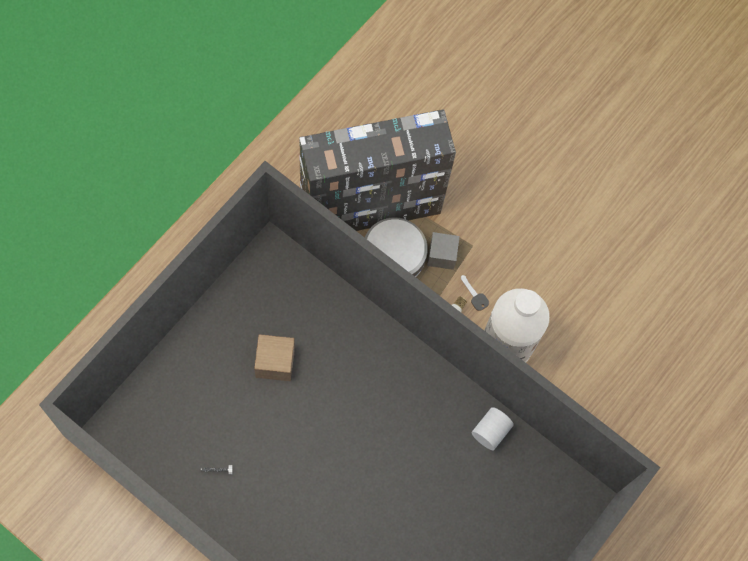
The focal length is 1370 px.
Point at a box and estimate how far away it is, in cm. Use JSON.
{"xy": [380, 169], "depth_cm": 165.1}
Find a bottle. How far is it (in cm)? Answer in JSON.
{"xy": [518, 321], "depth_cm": 164.8}
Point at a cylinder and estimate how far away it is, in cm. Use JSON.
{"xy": [492, 429], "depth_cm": 172.1}
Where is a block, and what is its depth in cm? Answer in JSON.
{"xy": [443, 250], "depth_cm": 179.6}
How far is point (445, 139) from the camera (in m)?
1.66
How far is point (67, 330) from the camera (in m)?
2.58
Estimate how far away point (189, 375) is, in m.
1.76
